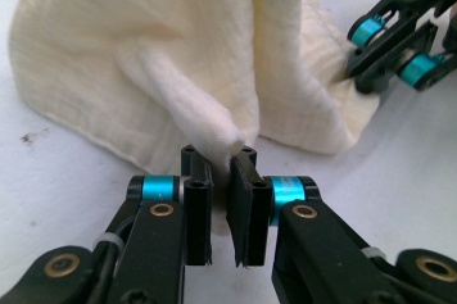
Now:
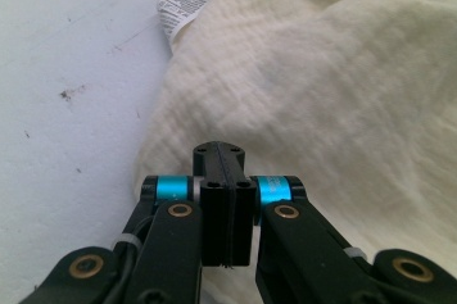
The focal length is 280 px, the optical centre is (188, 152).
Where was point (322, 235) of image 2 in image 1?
on the gripper
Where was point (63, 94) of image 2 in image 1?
[25, 137]
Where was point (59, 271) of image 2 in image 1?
on the gripper
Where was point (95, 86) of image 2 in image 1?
[60, 129]
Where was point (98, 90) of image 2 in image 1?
[62, 133]
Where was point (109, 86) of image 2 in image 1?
[74, 129]
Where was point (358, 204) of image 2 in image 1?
hidden
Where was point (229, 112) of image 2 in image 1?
hidden
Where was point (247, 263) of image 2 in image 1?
on the gripper
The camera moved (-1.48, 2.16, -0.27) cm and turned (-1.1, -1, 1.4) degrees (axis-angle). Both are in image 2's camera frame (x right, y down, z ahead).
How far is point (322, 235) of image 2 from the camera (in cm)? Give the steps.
Same point in image 1: it moves with the camera, so can't triangulate
Depth by eye ≈ 6.5 cm
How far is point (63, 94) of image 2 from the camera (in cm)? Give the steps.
Same point in image 1: (25, 137)
Lens distortion: small
Without the rotation = (25, 137) rotated by (1.1, 1, -1.4) degrees = (31, 136)
Shift in y = 136 − 94 = 42 px
Pixels from centre = 136 − 152 = -16 px
Depth = (focal length × move down − pixels from centre × move ahead) / shift = (280 × 2.16 − (-16) × (-0.27)) / 42 = (604.8 − 4.32) / 42 = 600.48 / 42 = 14.3 cm
